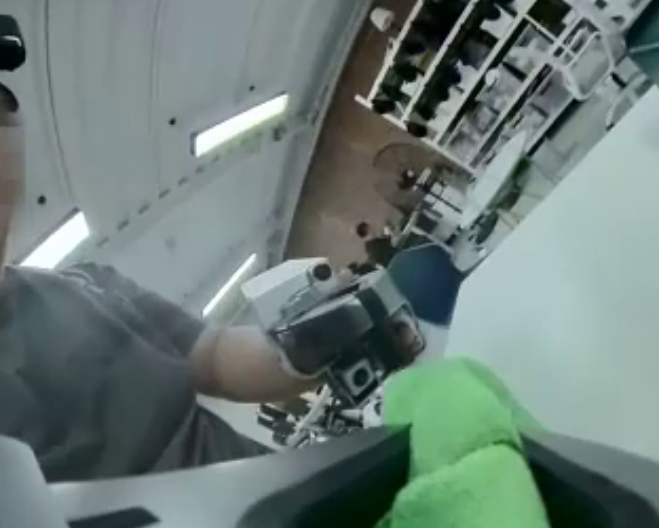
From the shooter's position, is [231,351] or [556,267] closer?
[556,267]

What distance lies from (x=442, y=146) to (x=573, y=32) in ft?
5.78

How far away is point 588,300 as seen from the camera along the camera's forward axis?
175mm

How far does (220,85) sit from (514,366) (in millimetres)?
3306

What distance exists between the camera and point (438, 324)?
1.56 m

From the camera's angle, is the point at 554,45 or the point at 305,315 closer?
the point at 305,315

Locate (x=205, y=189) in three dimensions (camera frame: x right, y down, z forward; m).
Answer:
(-1.249, -0.726, 3.327)

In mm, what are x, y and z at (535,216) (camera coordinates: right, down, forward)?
(253, -63, 341)

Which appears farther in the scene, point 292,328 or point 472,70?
point 472,70

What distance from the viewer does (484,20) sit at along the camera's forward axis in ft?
7.38

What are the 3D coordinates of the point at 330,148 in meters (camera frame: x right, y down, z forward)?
(-0.044, -1.671, 4.705)

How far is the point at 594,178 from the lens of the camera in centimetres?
23.9

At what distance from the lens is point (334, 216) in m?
5.46

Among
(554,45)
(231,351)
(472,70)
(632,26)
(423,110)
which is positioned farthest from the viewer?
(423,110)

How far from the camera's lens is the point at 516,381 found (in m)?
0.22

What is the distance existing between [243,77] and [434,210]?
277.1 centimetres

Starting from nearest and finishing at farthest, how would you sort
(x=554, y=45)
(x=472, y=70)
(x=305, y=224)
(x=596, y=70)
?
(x=596, y=70) → (x=554, y=45) → (x=472, y=70) → (x=305, y=224)

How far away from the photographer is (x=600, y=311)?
157 mm

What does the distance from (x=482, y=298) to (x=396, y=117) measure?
11.308 ft

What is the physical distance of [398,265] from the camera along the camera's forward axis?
175.8 cm

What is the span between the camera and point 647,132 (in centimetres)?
17.6

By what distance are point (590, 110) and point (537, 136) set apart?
670 mm

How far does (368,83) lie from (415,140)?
0.94m
